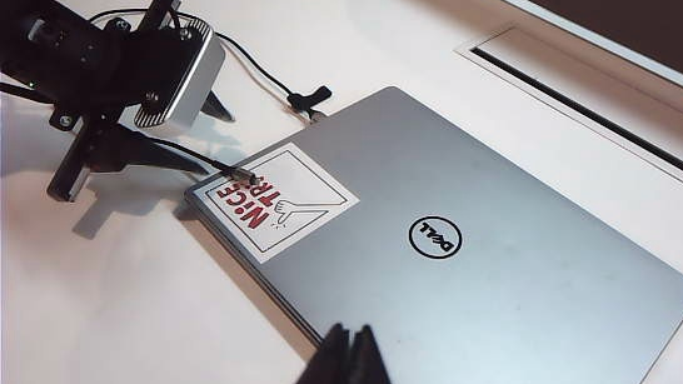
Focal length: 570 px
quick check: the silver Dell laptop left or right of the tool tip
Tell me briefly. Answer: Right, that's it.
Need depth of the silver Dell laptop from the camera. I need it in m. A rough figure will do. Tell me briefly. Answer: Estimated at 0.41 m.
